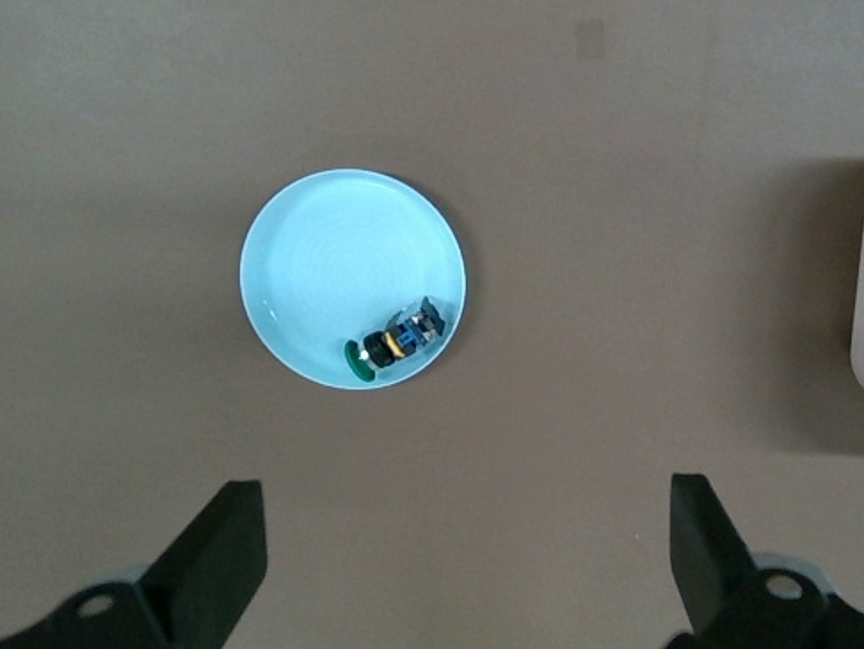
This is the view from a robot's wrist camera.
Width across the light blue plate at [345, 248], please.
~186 millimetres.
